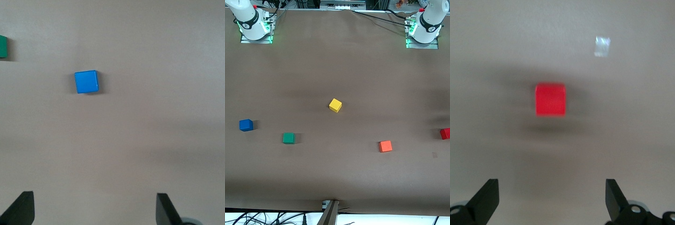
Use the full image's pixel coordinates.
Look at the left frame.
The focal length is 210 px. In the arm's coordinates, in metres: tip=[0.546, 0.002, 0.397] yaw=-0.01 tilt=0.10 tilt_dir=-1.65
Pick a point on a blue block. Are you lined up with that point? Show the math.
Blue block: pixel (87, 81)
Going straight down, the gripper lands at: (106, 112)
Offset right in the picture: about -0.044 m
Offset up in the picture: about 0.082 m
Picture right, in the arm's axes = (cos(yaw), sin(yaw)) = (cos(-0.01), sin(-0.01)) = (1.000, -0.010)
Picture up, in the arm's axes = (-sin(yaw), cos(yaw)) = (0.010, 1.000)
Move = offset right * picture right + offset up * picture up = -0.044 * (1.000, -0.010) + 0.082 * (0.010, 1.000) = (-0.043, 0.082) m
Goal = tip + move = (0.546, 0.002) + (-0.043, 0.082) = (0.503, 0.084) m
Distance to move = sqrt((-0.043)^2 + 0.082^2) = 0.093 m
Lined up (within 0.02 m)? 0.093 >= 0.02, so no
